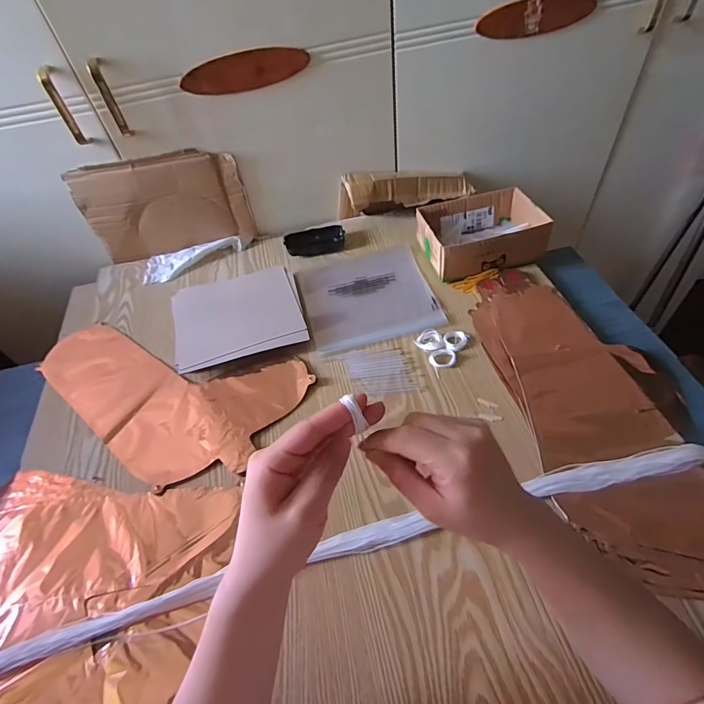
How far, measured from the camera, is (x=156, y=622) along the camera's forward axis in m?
0.421

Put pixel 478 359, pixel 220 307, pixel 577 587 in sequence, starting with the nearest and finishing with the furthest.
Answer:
pixel 577 587 → pixel 478 359 → pixel 220 307

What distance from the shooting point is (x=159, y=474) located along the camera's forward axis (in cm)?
51.6

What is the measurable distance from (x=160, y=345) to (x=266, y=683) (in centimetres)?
50.8

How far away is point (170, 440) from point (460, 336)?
0.426m

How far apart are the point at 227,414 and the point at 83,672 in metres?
0.292

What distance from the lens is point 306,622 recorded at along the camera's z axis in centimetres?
40.6

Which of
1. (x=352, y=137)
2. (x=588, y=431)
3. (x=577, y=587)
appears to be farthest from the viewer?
(x=352, y=137)

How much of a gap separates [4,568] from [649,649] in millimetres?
628

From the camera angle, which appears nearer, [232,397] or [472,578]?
[472,578]

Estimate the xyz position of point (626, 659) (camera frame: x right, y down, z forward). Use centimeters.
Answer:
(19.0, 21.3, 28.7)

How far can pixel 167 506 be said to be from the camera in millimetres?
494

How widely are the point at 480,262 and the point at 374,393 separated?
0.289 m

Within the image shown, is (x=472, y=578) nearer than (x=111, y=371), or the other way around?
(x=472, y=578)

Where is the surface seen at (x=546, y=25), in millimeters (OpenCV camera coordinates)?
(311, -521, 662)

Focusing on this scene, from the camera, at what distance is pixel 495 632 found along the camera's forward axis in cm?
38.7

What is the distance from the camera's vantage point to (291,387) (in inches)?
22.83

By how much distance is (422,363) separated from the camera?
59.2 centimetres

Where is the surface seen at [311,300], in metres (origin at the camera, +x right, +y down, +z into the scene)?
(-0.067, -0.087, 0.695)

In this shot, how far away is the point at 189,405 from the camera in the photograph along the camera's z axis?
22.87 inches

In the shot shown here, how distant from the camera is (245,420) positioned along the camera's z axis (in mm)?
556

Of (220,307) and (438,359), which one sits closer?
(438,359)

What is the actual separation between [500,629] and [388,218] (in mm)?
680
